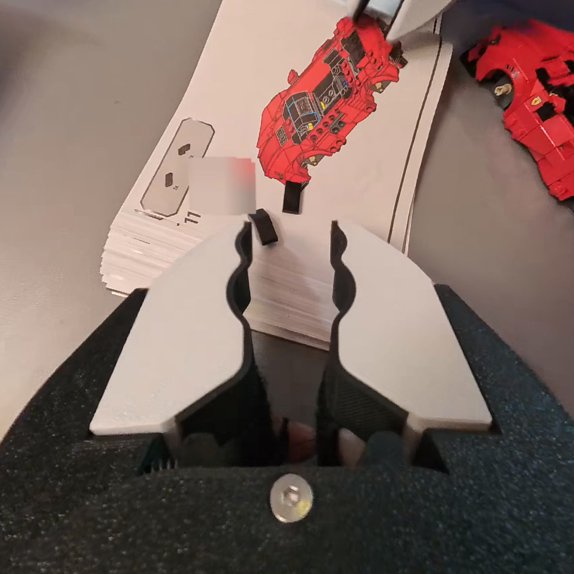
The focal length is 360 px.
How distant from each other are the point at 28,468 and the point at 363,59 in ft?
0.70

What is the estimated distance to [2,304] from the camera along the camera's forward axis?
14.5cm

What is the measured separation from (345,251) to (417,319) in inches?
1.21

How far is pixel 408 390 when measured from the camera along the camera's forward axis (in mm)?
70

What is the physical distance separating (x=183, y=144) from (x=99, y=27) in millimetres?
86

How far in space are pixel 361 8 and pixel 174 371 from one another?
0.636 ft

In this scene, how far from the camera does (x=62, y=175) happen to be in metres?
0.16

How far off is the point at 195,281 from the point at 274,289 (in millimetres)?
69

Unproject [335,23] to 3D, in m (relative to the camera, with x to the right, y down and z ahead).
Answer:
(0.027, -0.145, 0.183)

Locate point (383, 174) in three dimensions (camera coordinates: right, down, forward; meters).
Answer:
(0.051, -0.060, 0.183)

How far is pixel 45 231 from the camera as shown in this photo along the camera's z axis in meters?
0.15

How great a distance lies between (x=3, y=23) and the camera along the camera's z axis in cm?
17.1

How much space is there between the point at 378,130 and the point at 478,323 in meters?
0.14

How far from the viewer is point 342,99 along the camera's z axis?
183mm

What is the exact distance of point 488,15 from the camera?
236 mm

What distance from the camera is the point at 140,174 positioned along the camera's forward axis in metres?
0.17

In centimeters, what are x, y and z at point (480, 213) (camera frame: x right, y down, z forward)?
(10.7, -4.2, 19.4)

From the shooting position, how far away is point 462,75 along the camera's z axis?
0.22m
